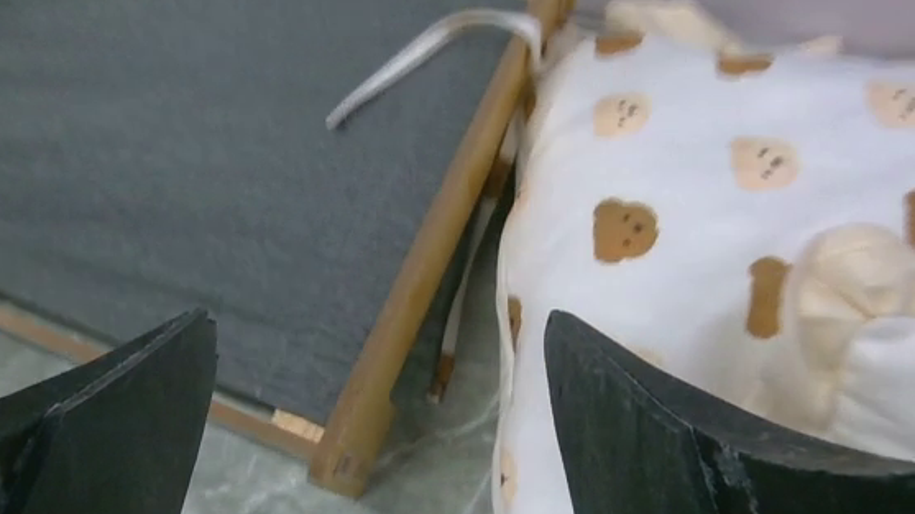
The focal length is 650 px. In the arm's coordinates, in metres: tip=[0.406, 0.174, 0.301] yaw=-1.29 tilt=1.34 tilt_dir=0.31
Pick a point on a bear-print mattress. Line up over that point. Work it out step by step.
Bear-print mattress: at (687, 168)
Where the gripper would land: (456, 475)
Offset right in the picture ≈ 0.135 m
Offset up in the picture ≈ 0.141 m
Picture right, in the arm's axes = (cos(yaw), sin(yaw)) = (cos(-1.29), sin(-1.29)) = (0.277, -0.961)
Picture up, in the arm's axes = (-sin(yaw), cos(yaw)) = (0.961, 0.277)
Move = offset right × picture right + offset up × picture up = 0.135 × (0.277, -0.961) + 0.141 × (0.961, 0.277) = (0.173, -0.091) m
Target = tip + move = (0.406, 0.174) + (0.173, -0.091) = (0.579, 0.083) m
Distance to move = √(0.173² + (-0.091)²) = 0.195 m
Already lined up (within 0.02 m)? 0.195 ≥ 0.02, so no
